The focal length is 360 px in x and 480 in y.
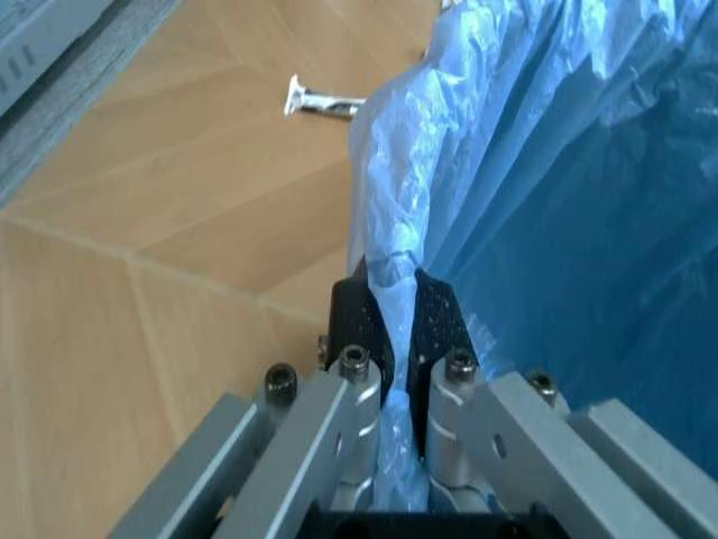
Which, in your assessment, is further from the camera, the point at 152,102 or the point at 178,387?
the point at 152,102

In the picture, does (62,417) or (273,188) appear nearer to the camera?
(62,417)

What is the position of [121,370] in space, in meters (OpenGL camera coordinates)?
(-0.284, -0.089, -0.436)

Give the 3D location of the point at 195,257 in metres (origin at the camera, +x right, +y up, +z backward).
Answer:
(-0.231, 0.015, -0.521)

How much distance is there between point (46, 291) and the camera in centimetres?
46.8

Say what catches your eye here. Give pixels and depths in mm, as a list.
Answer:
- black-white tube (322, 102): 683 mm

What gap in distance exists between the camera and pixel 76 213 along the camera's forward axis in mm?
527

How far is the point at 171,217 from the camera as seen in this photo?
1.797ft

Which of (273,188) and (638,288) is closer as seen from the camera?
(638,288)

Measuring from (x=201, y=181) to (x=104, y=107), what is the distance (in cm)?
22.4

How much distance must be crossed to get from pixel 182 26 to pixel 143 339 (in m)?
0.569

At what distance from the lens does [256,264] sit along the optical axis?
529mm

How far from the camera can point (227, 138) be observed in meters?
0.637

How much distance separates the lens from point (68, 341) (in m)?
0.441

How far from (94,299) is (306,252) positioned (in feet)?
0.930

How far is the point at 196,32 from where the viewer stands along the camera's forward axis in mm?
771

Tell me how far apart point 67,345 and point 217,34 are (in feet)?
1.854

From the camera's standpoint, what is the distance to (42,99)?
608 mm
